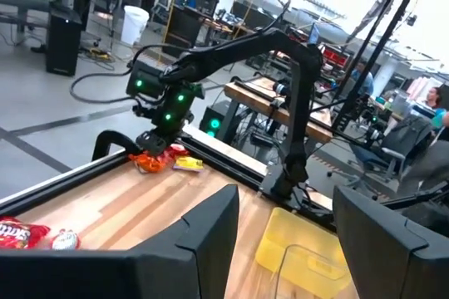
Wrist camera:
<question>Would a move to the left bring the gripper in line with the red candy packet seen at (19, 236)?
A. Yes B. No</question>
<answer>A</answer>
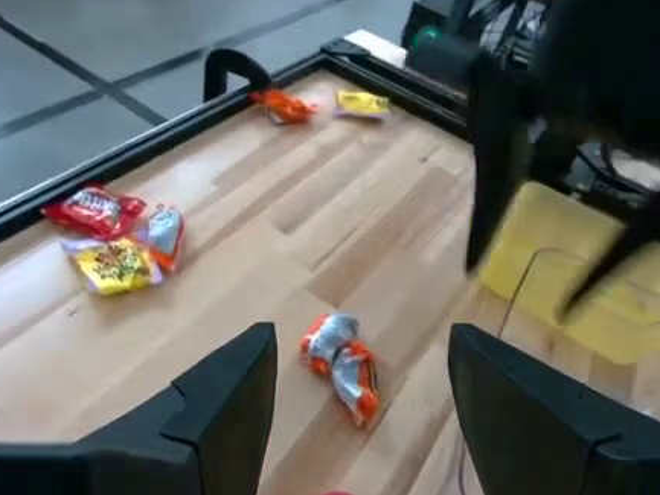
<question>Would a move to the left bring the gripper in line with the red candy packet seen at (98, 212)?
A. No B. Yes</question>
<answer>B</answer>
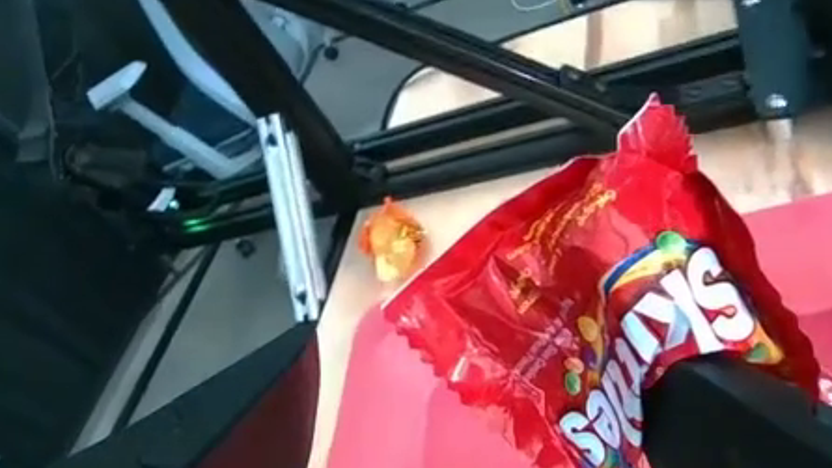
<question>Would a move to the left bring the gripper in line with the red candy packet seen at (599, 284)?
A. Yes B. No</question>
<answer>B</answer>
